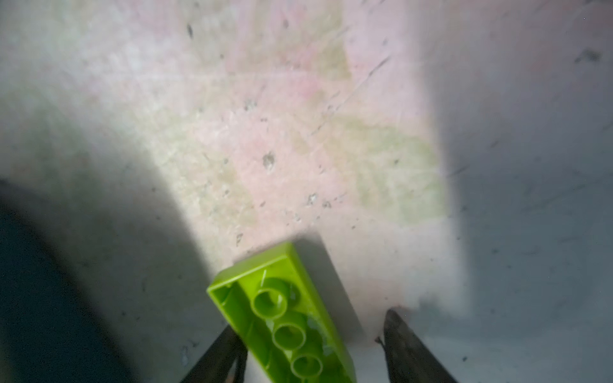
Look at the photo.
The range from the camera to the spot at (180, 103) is 69 mm.
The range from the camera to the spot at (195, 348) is 100 mm.
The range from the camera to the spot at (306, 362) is 88 mm.
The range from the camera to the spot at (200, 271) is 88 mm.
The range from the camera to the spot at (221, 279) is 79 mm.
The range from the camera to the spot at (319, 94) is 68 mm.
